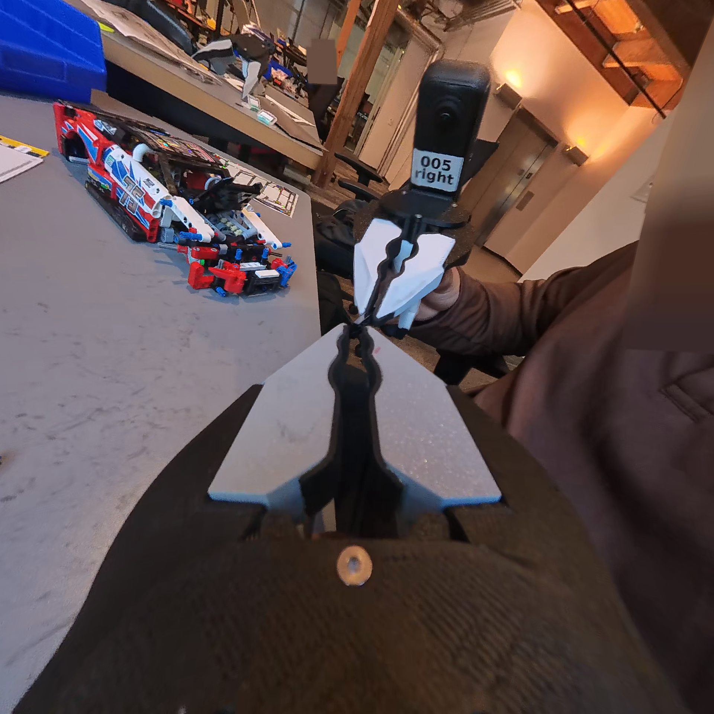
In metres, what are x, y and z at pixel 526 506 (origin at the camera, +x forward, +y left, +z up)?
(0.062, -0.035, -0.031)

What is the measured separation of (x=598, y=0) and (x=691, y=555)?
605.7cm

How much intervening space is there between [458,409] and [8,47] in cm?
61.9

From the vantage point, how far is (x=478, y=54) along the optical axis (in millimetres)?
4549

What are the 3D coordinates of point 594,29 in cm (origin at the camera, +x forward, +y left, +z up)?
(376.6, -298.5, 412.1)

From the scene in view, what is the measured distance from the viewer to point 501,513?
0.061 meters

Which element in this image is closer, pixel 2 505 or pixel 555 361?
pixel 2 505

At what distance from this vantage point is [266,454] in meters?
0.073

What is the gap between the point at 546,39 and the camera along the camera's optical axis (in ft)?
13.804

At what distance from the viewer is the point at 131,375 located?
183 mm

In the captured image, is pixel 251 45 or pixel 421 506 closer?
pixel 421 506

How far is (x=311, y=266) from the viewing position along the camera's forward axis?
1.358ft

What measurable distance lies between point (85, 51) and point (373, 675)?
2.442ft

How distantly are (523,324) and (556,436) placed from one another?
23.8cm

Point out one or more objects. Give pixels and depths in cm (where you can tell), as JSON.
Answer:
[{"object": "grey table", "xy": [116, 386], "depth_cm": 17.3}, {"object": "blue bin", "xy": [46, 50]}]

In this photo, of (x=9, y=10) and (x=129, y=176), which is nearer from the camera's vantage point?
(x=129, y=176)

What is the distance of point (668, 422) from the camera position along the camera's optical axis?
17.0 cm

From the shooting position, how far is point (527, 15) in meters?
4.071
